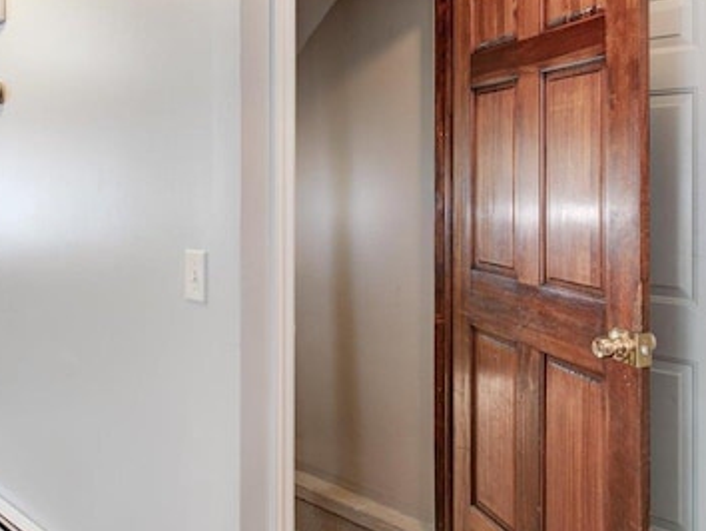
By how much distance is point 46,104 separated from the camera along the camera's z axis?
6.65 ft

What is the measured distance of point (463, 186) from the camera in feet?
6.82

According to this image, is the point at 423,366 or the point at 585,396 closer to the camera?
the point at 585,396

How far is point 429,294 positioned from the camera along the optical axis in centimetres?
249

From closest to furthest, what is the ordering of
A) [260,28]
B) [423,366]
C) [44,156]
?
[260,28] < [44,156] < [423,366]

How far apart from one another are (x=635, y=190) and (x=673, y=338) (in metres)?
0.73

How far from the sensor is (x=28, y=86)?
210cm

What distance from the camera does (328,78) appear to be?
2753mm

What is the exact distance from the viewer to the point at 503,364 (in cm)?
197

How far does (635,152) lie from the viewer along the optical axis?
141cm

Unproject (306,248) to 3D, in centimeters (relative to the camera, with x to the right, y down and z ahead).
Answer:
(-22, -9, 299)

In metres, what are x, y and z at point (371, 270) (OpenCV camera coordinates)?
(0.08, 0.01, 2.70)

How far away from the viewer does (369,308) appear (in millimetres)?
2747

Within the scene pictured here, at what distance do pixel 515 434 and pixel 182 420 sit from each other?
95 centimetres

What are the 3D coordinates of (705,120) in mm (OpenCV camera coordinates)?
(1015, -421, 1802)

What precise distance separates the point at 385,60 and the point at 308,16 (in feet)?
1.45

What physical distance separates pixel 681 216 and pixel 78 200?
1808 mm

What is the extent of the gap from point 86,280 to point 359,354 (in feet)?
4.12

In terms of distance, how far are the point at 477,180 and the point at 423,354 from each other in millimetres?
822

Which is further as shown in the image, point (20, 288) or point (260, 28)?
point (20, 288)

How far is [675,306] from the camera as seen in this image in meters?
1.94

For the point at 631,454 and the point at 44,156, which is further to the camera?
the point at 44,156

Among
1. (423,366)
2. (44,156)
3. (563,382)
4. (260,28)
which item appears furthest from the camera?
(423,366)
